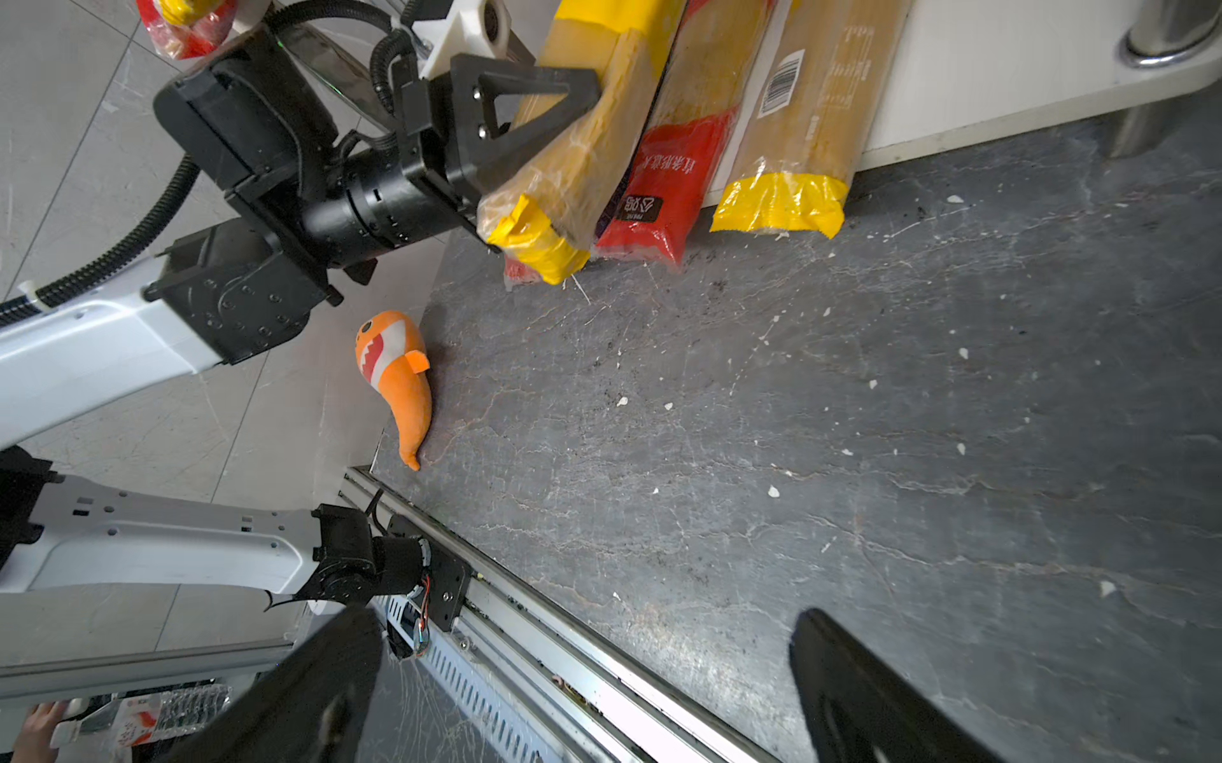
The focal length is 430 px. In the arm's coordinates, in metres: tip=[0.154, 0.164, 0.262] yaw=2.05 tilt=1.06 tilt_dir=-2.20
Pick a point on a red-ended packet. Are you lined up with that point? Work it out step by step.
Red-ended packet: at (660, 191)
Where the gripper would land, going straight down: (823, 597)
Error right in the picture ≈ -0.034 m
Error up in the picture ≈ 0.266 m
Picture right, in the arm's axes = (cos(yaw), sin(yaw)) = (cos(2.05), sin(2.05)) = (-0.461, 0.887)
Picture up, in the arm's axes = (-sin(yaw), cos(yaw)) = (-0.887, -0.461)
Move = error right × picture right + error up × picture up = -0.034 × (-0.461, 0.887) + 0.266 × (-0.887, -0.461) = (-0.220, -0.153) m
Target = tip + move = (0.154, 0.164) + (-0.220, -0.153) = (-0.066, 0.011) m
Distance to move = √((-0.220)² + (-0.153)²) = 0.268 m
Lined up (within 0.02 m)? 0.268 ≥ 0.02, so no
